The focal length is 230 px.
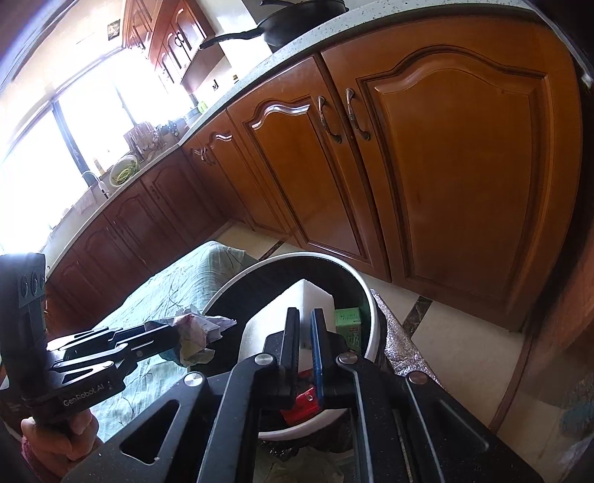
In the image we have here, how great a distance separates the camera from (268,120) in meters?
0.555

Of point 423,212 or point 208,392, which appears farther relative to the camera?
point 423,212

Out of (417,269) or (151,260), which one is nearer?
(417,269)

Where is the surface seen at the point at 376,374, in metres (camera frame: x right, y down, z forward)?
(0.027, 0.042, 0.070)

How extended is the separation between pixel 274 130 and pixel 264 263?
0.466 metres

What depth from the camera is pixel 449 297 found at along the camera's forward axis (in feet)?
1.760

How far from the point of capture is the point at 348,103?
34.9 centimetres

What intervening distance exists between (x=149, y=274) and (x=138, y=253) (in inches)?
6.90

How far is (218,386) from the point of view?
0.070 metres

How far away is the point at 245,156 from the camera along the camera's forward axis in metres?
0.803

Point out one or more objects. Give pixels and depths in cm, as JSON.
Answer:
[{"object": "paper wad", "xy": [200, 328], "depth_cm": 15.5}, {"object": "red packet", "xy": [304, 402], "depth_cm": 18.2}, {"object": "white foam block", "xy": [316, 293], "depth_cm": 14.2}, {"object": "green carton", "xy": [349, 327], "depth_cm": 23.1}, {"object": "bin", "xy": [363, 288], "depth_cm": 19.2}]

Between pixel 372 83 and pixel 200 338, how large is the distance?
17.31 inches

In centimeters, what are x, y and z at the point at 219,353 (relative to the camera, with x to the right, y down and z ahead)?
(-9.3, 11.3, 23.4)

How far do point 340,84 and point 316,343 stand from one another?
0.445 metres

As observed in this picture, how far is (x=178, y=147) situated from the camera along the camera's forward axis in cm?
128.3

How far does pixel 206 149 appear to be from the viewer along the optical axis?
1.002 m

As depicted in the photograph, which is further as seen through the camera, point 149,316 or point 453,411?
point 149,316

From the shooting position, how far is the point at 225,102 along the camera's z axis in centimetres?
59.4
